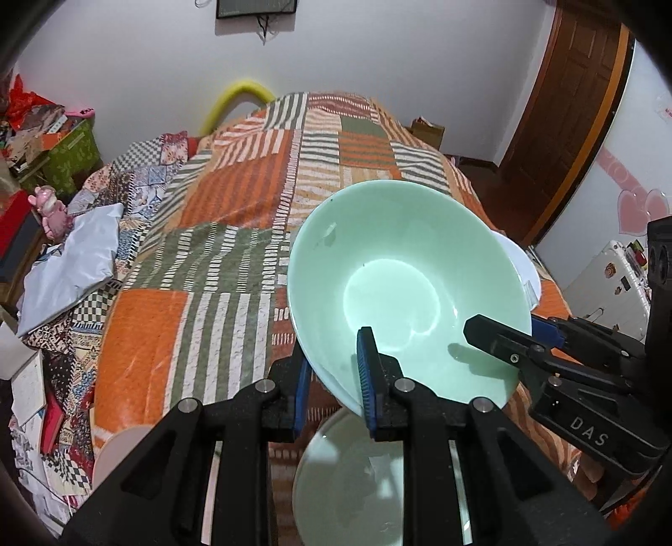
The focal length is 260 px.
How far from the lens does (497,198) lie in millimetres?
1689

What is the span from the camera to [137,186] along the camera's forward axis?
64.4cm

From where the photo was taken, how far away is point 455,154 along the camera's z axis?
6.031 feet

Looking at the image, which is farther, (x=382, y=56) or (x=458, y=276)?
(x=382, y=56)

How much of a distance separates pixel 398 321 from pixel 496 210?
6.087ft

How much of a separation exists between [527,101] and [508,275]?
7.737ft

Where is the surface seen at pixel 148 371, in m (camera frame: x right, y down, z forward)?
(-0.194, 0.103, 0.199)

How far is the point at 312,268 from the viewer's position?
0.128 metres

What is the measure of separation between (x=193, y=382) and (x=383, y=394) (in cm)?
21.0

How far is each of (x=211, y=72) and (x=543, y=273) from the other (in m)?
1.599

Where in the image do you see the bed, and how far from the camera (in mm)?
(235,234), 342 mm

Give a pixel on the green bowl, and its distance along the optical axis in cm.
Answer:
(402, 276), 17.2 cm

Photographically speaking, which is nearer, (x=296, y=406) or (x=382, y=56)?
(x=296, y=406)

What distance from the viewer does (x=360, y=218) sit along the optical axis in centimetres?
15.4

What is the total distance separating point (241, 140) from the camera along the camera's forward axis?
1.645ft

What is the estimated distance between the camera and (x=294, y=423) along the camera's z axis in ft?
0.222

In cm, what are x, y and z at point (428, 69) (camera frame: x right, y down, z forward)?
(58.5, -129.0, 119.6)

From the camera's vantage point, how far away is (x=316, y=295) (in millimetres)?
130

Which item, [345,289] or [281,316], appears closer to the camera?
[345,289]
